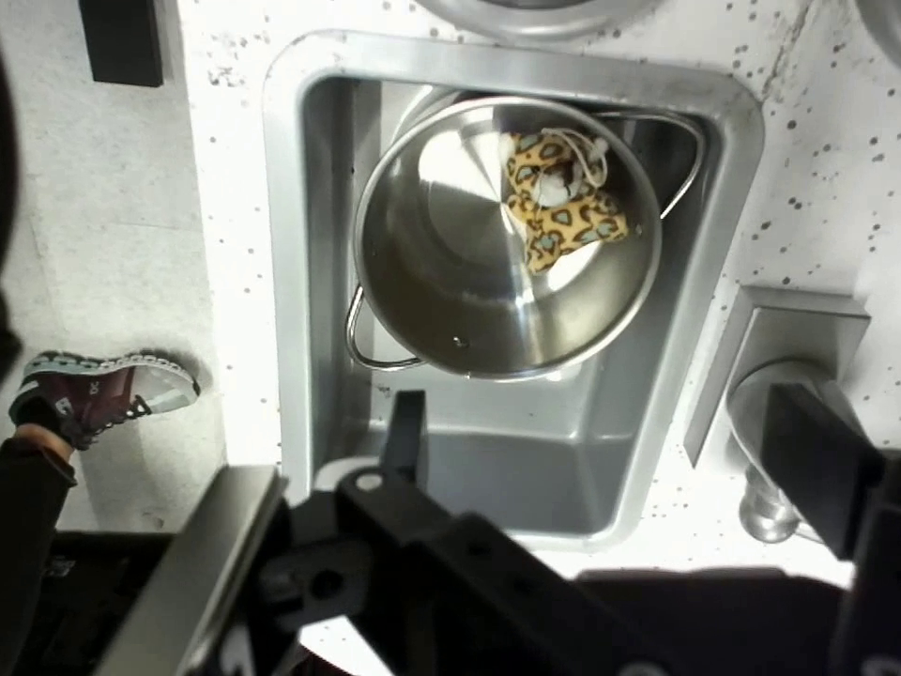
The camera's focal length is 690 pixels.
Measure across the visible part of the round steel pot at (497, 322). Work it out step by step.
Physical span: about 12.1 cm
Opposite edges: (355, 225), (660, 251)
Apparent span = sqrt((660 - 355)^2 + (251 - 225)^2) = 306 px
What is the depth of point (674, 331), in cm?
29.1
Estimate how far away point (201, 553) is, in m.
0.091
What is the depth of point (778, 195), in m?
0.270
